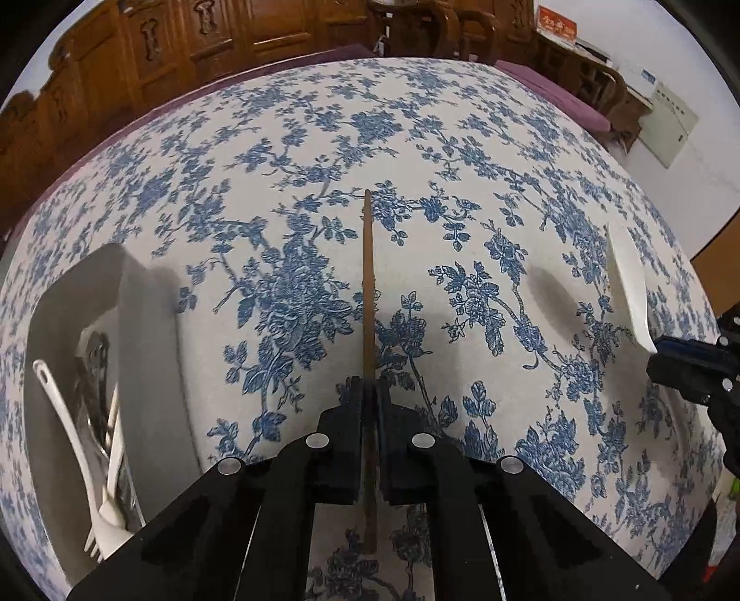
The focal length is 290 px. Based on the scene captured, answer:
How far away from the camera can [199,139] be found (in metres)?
0.238

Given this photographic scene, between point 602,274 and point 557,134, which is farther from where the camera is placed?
point 557,134

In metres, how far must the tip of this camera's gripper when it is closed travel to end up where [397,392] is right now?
0.014

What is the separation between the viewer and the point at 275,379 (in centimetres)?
13.5

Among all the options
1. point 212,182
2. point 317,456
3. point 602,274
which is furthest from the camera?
point 212,182

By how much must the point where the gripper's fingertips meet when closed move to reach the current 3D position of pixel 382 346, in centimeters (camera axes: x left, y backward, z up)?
(-0.7, -1.3, 1.9)

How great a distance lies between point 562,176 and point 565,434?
241mm

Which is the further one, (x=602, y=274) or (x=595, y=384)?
(x=602, y=274)

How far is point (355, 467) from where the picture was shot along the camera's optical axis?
0.238 ft

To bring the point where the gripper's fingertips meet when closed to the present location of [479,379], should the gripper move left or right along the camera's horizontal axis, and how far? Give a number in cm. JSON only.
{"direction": "right", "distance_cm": 5.7}

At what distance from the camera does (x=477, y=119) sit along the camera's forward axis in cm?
25.0

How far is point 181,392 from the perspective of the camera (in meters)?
0.126

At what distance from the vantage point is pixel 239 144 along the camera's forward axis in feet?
0.734

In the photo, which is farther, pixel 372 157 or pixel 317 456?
pixel 372 157

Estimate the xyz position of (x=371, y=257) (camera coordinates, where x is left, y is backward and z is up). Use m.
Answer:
(-0.001, -0.164, 0.033)

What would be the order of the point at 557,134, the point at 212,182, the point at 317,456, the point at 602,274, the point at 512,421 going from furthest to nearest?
the point at 557,134
the point at 212,182
the point at 602,274
the point at 512,421
the point at 317,456

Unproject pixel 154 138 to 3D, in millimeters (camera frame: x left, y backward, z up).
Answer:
(307, -258, 252)

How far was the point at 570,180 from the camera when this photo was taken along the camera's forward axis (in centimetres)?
21.3

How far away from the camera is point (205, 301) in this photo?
0.153 metres

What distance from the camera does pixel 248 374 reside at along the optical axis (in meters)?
0.136

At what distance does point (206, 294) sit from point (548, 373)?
20.8 cm

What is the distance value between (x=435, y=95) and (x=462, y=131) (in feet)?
0.322

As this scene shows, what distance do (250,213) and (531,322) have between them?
199mm

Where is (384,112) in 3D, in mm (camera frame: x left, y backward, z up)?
(-15, -246, 215)

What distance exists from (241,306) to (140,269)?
6.5 centimetres

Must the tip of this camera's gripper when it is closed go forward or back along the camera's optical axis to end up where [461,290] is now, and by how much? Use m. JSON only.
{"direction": "forward", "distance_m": 0.027}
